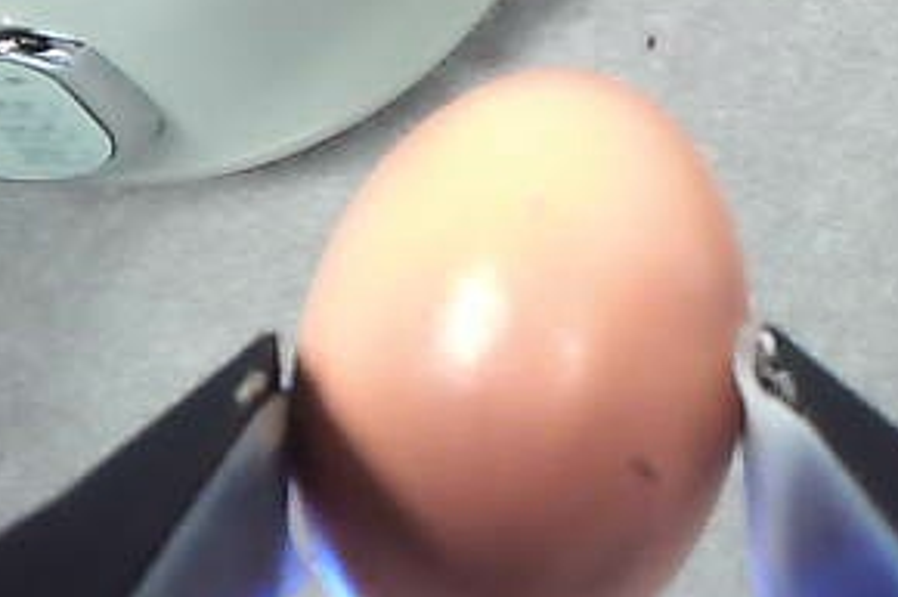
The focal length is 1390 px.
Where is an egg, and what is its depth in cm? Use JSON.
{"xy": [518, 412], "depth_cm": 11.1}
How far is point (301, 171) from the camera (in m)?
0.414
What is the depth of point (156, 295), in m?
0.403
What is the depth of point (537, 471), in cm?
11.0
